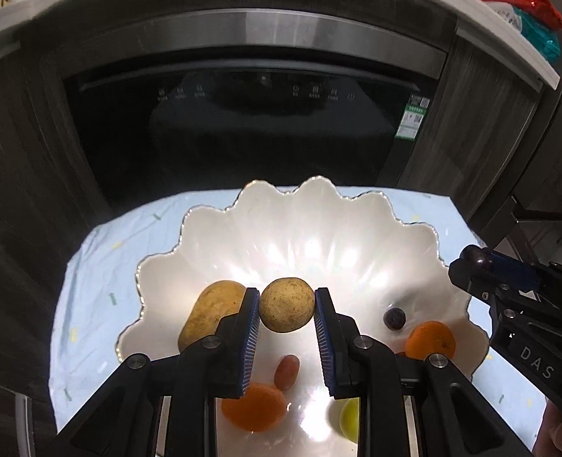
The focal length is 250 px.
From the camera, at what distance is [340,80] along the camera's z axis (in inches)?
12.00

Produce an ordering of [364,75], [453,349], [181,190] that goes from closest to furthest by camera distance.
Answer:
1. [453,349]
2. [364,75]
3. [181,190]

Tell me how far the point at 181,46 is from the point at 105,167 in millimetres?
254

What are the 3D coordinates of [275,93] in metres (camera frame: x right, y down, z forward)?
(-0.008, -0.188, 0.318)

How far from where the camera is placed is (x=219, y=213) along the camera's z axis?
0.214 meters

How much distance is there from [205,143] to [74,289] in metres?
0.281

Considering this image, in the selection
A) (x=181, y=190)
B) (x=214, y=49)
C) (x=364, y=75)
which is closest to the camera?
(x=214, y=49)

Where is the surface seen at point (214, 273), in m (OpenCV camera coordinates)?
(-0.057, 0.039, 0.210)

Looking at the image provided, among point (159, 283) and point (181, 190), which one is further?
point (181, 190)

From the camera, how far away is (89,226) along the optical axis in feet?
1.357

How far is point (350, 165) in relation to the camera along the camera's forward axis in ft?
1.416

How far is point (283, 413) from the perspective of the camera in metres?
0.140

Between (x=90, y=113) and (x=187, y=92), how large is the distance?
17.0 centimetres

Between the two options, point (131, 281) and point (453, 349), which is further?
point (131, 281)

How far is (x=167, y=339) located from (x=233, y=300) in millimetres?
60

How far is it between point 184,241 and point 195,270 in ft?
0.084

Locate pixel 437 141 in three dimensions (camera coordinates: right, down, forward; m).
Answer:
(0.293, -0.165, 0.392)

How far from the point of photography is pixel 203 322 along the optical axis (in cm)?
16.9

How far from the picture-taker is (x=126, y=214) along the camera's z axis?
0.279 meters

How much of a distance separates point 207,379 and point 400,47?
1.320ft

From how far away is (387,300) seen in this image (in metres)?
0.229

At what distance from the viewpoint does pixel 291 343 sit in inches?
7.93

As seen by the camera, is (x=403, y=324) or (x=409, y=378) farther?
(x=403, y=324)
